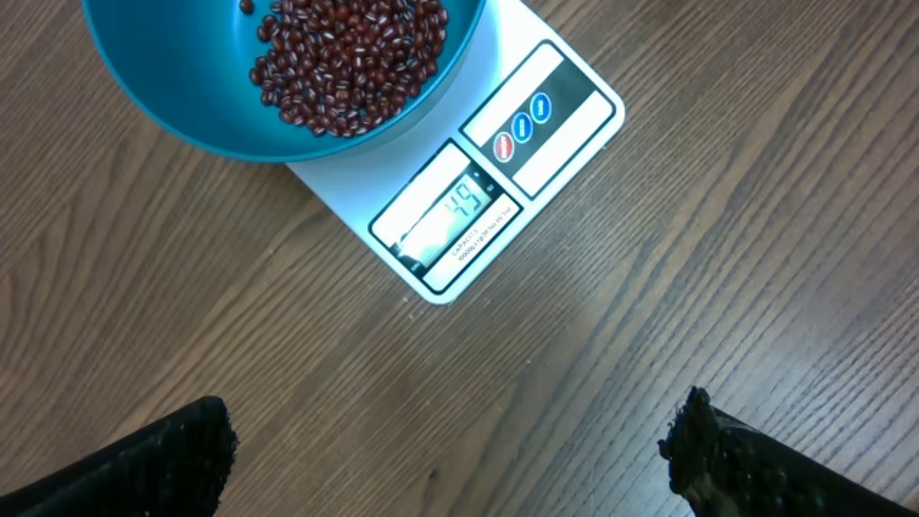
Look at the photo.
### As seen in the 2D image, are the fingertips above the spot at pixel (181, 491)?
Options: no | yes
yes

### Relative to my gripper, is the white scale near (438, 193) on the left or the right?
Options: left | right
left

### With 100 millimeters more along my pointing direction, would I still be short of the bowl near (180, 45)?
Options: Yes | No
Yes

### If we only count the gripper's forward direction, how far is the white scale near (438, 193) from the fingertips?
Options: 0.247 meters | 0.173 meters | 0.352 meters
0.173 meters

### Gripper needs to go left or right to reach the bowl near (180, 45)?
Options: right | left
left

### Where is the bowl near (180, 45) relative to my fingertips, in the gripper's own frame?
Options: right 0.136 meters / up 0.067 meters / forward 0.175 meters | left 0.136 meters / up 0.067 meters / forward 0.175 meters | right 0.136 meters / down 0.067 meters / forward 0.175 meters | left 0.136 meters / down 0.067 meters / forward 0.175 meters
left 0.136 meters / up 0.067 meters / forward 0.175 meters

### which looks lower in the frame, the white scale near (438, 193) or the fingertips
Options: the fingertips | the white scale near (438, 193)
the fingertips

